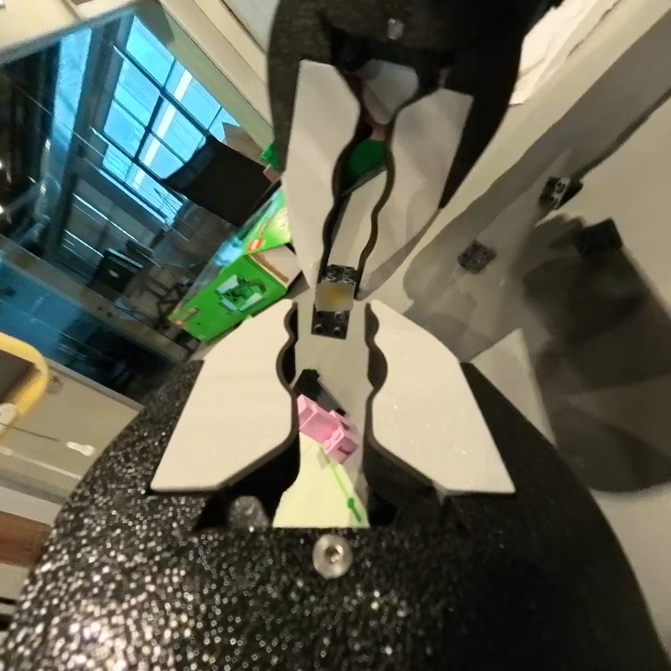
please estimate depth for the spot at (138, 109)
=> roughly 4.20 m
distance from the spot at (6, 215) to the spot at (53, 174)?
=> roughly 0.75 m
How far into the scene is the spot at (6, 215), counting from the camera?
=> roughly 3.78 m
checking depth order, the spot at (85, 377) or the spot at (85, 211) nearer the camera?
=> the spot at (85, 377)
